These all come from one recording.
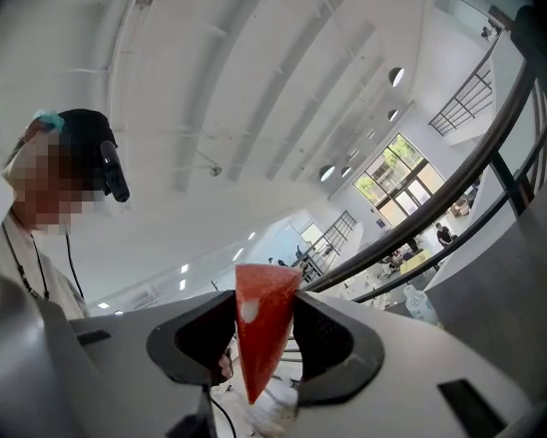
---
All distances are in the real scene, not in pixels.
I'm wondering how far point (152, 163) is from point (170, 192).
2.8 ft
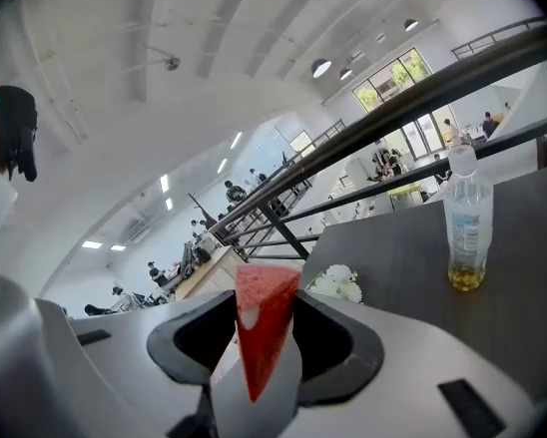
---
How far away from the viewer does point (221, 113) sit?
9.1 ft
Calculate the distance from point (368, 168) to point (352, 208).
11.6 ft
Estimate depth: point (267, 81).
12.2 ft
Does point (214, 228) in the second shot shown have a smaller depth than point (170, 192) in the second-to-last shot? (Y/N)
Y
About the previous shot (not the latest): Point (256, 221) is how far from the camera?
12.7 ft
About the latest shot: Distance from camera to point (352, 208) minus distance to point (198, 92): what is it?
7.5 ft
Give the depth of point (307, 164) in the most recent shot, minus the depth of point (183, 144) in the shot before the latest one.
-5.3 ft
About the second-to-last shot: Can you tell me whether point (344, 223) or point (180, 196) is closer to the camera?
point (180, 196)
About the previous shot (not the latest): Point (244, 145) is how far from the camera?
11.0 ft
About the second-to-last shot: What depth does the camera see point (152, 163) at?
6.4 ft
